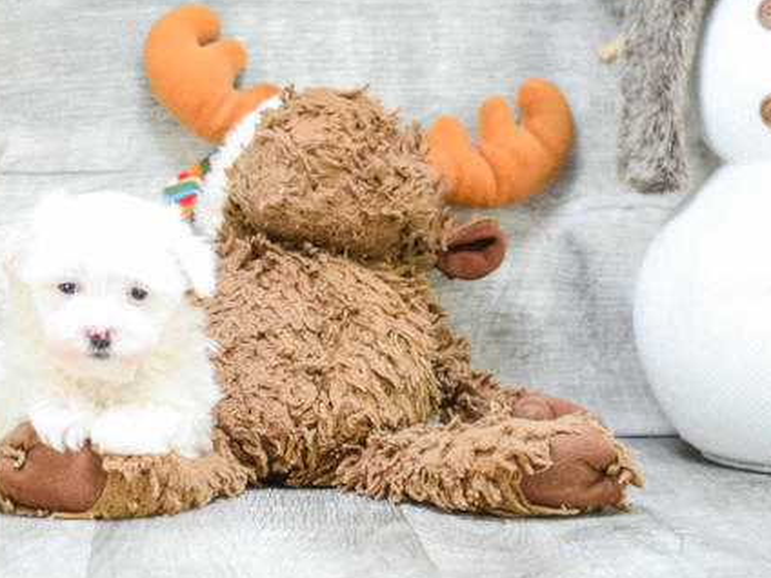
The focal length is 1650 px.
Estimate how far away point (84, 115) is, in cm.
113.1
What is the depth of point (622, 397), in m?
1.163
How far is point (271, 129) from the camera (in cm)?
98.3
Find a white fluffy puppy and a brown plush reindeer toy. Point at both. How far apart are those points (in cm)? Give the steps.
White fluffy puppy: pixel (95, 337), depth ≈ 87.1 cm
Brown plush reindeer toy: pixel (340, 308), depth ≈ 99.5 cm
Gap across the image ≈ 14.0 cm
Depth gap = 99.5 - 87.1 = 12.4 cm
Straight-line distance = √(gap across the image² + depth gap²) = √(14.0² + 12.4²) = 18.7 cm
